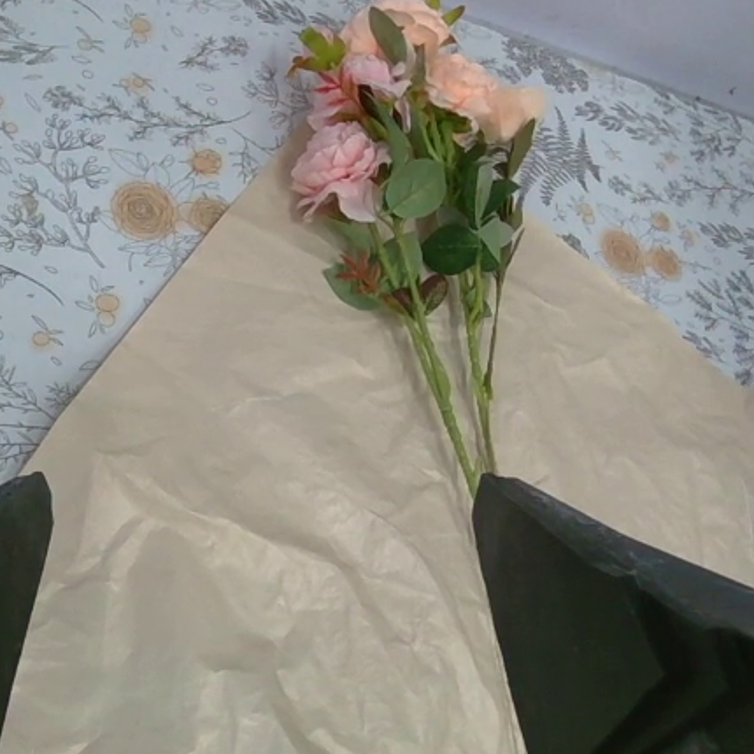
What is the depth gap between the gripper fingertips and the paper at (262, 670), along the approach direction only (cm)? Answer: 5.3 centimeters
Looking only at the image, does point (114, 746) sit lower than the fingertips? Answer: yes
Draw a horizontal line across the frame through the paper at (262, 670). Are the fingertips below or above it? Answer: above
